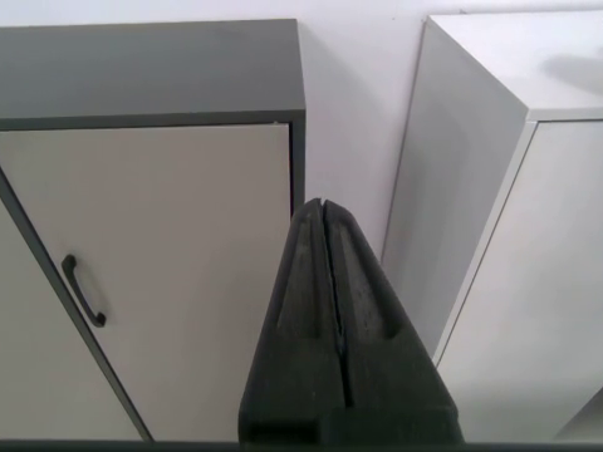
the door at 140,251 depth estimate = 37.1 centimetres
depth reading for the spot at 211,201 = 33.9 centimetres
the spot at 278,196–the door at 140,251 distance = 14.1 centimetres
the spot at 244,175 camera depth = 32.5 centimetres
viewer distance to the spot at 444,78 = 45.4 centimetres
camera-to-spot at 109,49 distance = 43.2 centimetres
depth reading for the spot at 94,388 = 52.3 centimetres
range the spot at 565,112 to the spot at 109,49 = 43.1 centimetres
